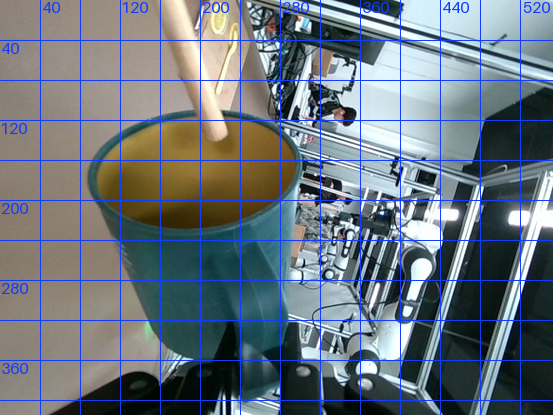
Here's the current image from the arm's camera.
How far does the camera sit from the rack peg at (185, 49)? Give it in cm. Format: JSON {"value_cm": 12.6}
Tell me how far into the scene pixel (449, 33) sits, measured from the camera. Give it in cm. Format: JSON {"value_cm": 78.5}
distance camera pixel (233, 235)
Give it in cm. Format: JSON {"value_cm": 11.9}
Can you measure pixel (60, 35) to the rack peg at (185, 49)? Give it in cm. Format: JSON {"value_cm": 37.1}
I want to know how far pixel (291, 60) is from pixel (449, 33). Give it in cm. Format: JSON {"value_cm": 94.6}
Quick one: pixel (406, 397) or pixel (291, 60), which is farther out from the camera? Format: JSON {"value": "pixel (291, 60)"}
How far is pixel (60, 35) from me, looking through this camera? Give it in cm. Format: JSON {"value_cm": 40.3}
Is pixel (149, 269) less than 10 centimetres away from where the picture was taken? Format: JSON {"value": false}
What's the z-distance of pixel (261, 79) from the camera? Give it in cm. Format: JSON {"value_cm": 134.9}
